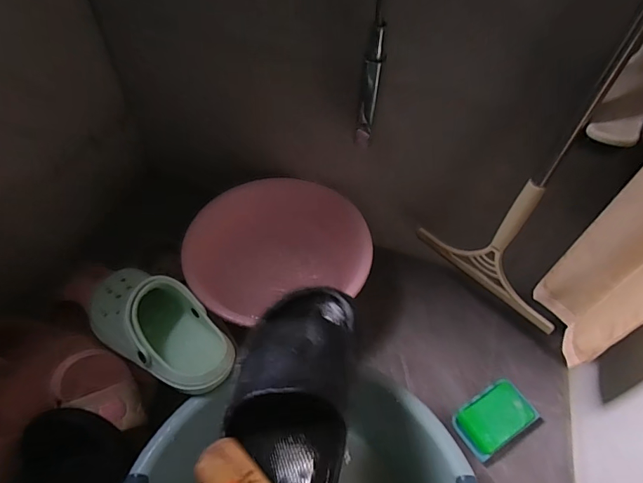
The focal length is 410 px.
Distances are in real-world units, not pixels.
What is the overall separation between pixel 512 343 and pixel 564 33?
1.620ft

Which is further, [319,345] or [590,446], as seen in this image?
[590,446]

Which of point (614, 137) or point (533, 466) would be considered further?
point (533, 466)

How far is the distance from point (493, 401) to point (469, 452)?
8.5 cm

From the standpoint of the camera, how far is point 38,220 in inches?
27.87

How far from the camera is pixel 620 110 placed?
1.459ft

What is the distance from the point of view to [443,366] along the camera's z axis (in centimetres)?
68.7

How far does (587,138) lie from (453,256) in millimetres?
271

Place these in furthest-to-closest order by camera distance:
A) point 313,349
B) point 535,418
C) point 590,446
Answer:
point 535,418, point 590,446, point 313,349

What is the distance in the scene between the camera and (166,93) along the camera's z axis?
2.541 feet

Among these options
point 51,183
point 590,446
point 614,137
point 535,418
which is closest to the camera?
point 614,137

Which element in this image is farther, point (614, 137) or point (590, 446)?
point (590, 446)

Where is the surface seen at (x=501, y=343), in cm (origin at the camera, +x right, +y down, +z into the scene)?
(31.2, 17.7, 71.5)

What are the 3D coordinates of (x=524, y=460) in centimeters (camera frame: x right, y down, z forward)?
(29.7, 32.1, 60.3)

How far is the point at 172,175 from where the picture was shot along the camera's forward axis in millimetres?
867

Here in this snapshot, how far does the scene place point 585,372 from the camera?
25.02 inches

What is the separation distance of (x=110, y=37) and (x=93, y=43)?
3.0 cm

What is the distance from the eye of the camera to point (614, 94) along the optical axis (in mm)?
441

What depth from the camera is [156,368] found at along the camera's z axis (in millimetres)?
487

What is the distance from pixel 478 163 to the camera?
0.60 m

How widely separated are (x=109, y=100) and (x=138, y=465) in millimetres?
618

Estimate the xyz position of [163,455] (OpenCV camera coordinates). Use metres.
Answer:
(-0.173, 0.234, 0.451)

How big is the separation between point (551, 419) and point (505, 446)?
0.309 ft
